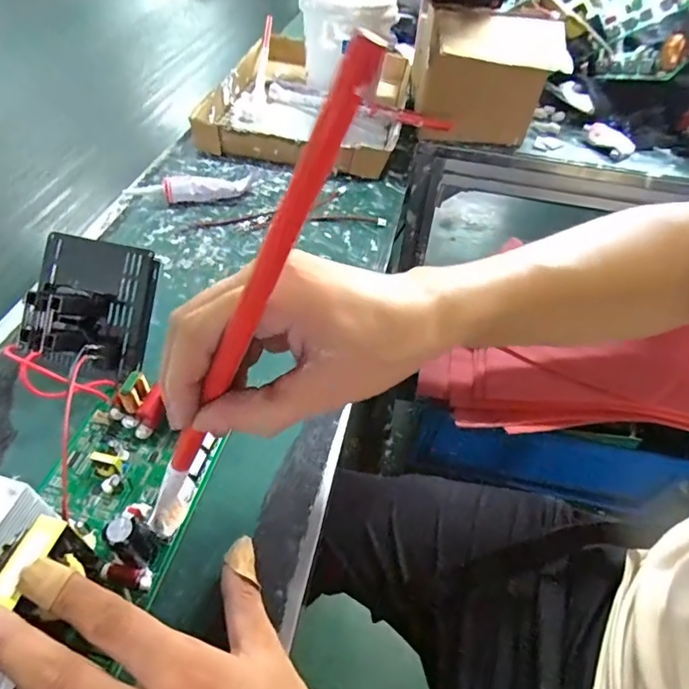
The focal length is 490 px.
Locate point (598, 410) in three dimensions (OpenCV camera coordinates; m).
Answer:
(0.442, 0.115, 0.847)

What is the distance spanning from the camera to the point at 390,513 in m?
0.504

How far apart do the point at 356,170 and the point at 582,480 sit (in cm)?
87.8

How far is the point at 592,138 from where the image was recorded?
650 millimetres

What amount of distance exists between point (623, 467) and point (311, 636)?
2.360 feet

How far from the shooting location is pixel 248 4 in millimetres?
1401

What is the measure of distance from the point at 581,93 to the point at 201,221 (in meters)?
0.555

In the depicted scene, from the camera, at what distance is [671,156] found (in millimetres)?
633

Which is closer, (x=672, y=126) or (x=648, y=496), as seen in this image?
(x=672, y=126)

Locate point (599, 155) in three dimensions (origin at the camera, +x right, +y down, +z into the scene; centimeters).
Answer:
(32.7, -24.2, 62.3)

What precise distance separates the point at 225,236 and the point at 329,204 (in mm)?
124

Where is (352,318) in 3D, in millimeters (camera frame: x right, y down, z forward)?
(3, -10, 194)

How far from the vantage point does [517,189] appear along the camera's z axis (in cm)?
67.1

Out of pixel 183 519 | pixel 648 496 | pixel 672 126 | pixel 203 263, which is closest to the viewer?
pixel 183 519

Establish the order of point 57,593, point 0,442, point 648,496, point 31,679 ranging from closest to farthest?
point 31,679 → point 57,593 → point 0,442 → point 648,496

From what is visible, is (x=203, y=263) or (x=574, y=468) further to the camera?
(x=574, y=468)

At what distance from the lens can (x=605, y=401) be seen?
0.857m

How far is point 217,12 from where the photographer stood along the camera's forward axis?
54.51 inches

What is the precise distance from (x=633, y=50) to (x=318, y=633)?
1.065m

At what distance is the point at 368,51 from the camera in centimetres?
11.5

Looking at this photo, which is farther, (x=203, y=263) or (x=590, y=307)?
(x=203, y=263)

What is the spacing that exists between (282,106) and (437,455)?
772mm

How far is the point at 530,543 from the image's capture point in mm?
432
